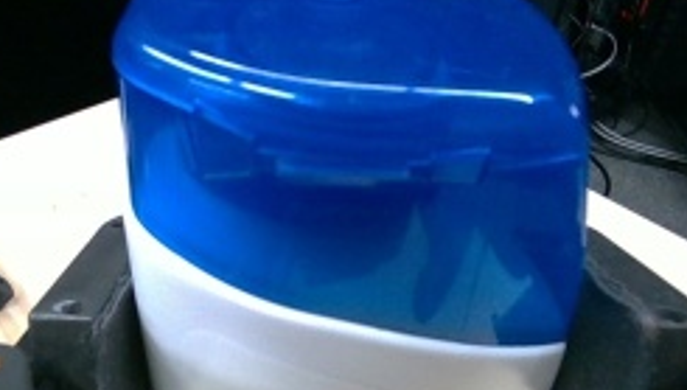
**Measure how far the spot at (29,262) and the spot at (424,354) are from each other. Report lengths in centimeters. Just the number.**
40.4

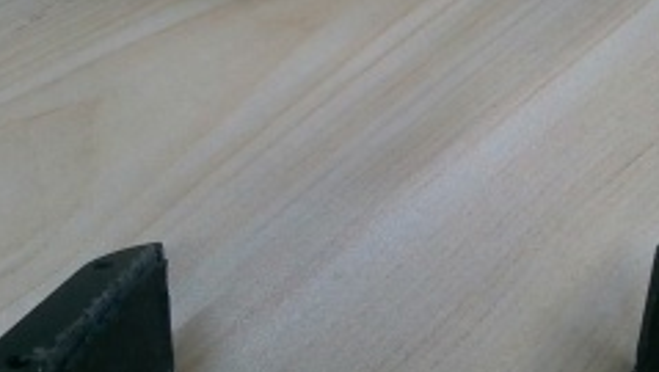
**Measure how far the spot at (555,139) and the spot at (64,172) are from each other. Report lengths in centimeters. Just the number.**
10.7

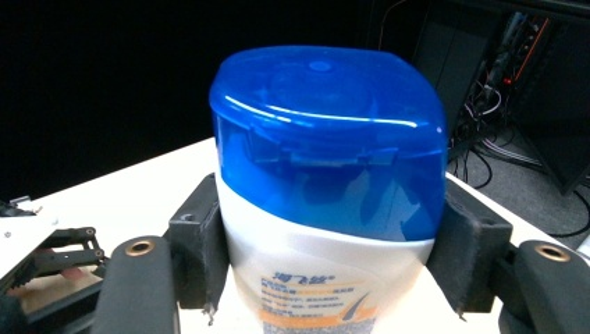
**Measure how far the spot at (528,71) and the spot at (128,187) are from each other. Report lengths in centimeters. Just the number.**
169.0

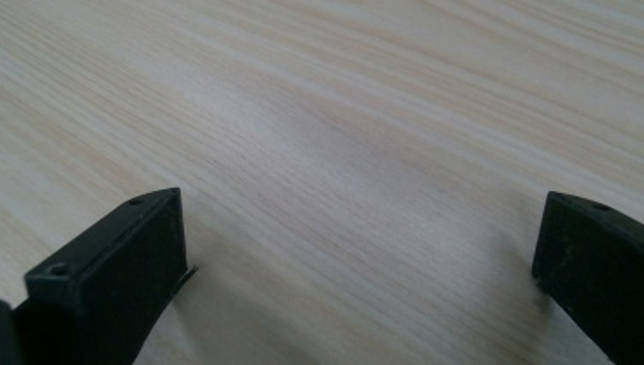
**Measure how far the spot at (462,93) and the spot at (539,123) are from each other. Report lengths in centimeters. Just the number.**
2.6

